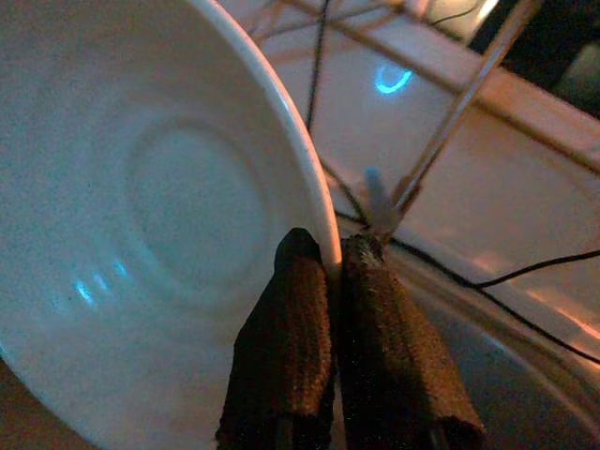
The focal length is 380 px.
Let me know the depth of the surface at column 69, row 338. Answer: 159 millimetres
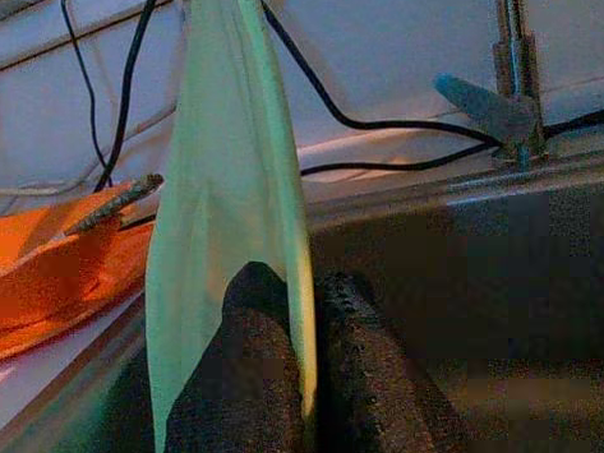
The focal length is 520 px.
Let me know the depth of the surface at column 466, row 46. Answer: 403 millimetres
